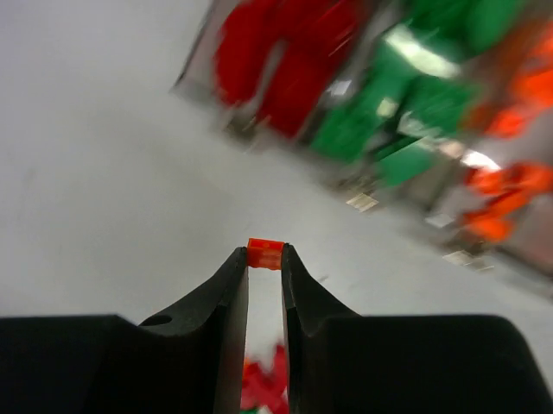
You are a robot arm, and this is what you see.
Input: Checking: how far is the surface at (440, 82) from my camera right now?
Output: 18.7 centimeters
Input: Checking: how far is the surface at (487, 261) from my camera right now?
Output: 25.0 centimeters
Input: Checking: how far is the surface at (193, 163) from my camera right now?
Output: 25.8 centimeters
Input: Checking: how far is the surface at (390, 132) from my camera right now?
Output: 21.3 centimeters
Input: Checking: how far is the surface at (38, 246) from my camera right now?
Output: 28.6 centimeters
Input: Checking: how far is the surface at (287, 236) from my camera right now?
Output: 26.2 centimeters
